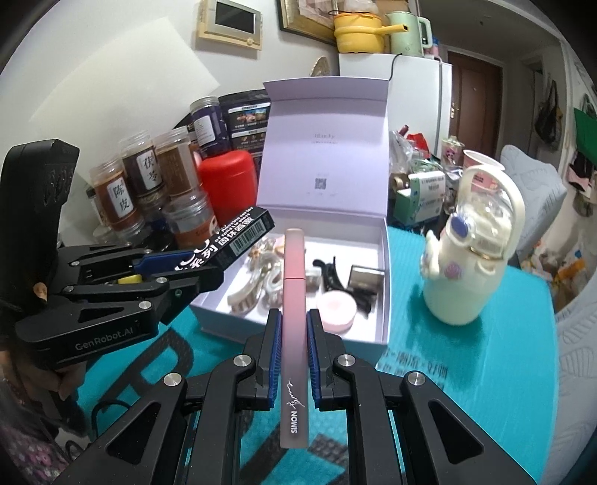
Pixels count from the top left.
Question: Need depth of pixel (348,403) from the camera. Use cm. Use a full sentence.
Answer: From the viewpoint of this photo, pixel (348,403) is 6.4cm away.

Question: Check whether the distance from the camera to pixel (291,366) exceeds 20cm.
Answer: nope

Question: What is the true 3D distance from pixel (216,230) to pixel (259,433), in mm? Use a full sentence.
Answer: The distance of pixel (216,230) from pixel (259,433) is about 308mm.

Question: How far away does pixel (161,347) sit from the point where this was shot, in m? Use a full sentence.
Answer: Pixel (161,347) is at a depth of 0.252m.

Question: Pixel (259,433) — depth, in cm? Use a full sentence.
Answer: The range from the camera to pixel (259,433) is 17.4cm.

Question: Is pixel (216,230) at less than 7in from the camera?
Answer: nope

